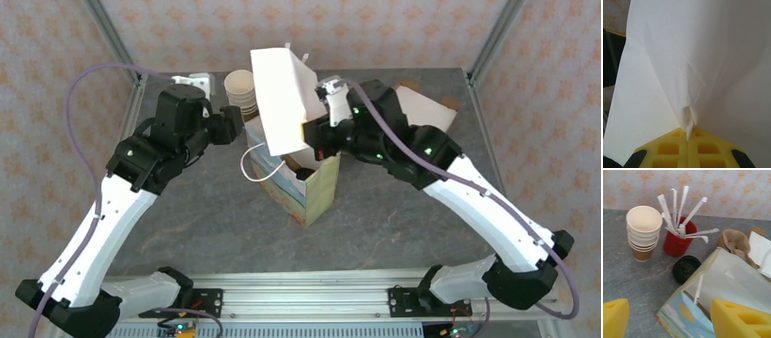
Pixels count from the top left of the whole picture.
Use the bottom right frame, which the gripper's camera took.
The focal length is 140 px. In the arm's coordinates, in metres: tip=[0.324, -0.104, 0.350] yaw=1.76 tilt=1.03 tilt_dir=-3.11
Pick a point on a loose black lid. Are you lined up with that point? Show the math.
Loose black lid: at (686, 268)
Going straight down, the gripper lands at: (640, 331)
Gap right in the image ≈ 0.126 m
Gap up in the image ≈ 0.179 m
Image right, in the arm's axes = (cos(yaw), sin(yaw)) = (cos(1.76), sin(1.76)) = (-0.188, 0.982)
Image up, in the arm's axes = (-sin(yaw), cos(yaw)) = (-0.982, -0.188)
Move = gap right × image right + gap up × image up = 0.126 × (-0.188, 0.982) + 0.179 × (-0.982, -0.188) = (-0.199, 0.090) m
Goal = tip + move = (0.324, -0.104) + (-0.199, 0.090) = (0.125, -0.014) m
Distance to move = √((-0.199)² + 0.090²) = 0.218 m
Lined up (within 0.02 m)? 0.218 ≥ 0.02, so no
